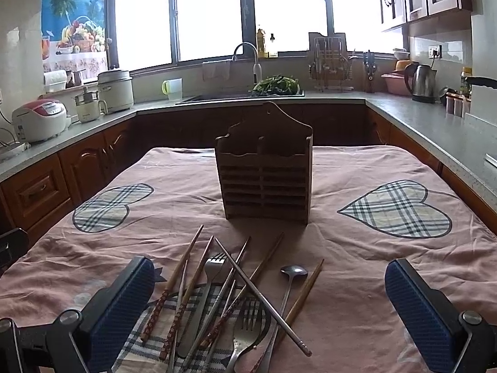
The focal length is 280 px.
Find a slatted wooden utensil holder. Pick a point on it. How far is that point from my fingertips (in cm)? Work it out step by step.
Where the fingertips would meet: at (270, 255), depth ~ 12.9 cm
Slatted wooden utensil holder: at (265, 181), depth ~ 43.3 cm
Forward = object depth - fingertip depth = 43.3 - 12.9 = 30.4 cm
Right of the fingertips ~ -0.6 cm
Down from the fingertips ~ -3.3 cm
Straight-line distance = sqrt(forward**2 + right**2 + down**2) = sqrt(30.4**2 + (-0.6)**2 + (-3.3)**2) = 30.6 cm
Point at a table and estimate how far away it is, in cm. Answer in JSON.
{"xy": [464, 266], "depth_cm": 29.6}
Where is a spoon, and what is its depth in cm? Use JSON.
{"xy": [283, 302], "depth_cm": 28.9}
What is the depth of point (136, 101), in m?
2.21
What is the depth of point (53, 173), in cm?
97.8
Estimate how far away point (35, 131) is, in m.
1.03
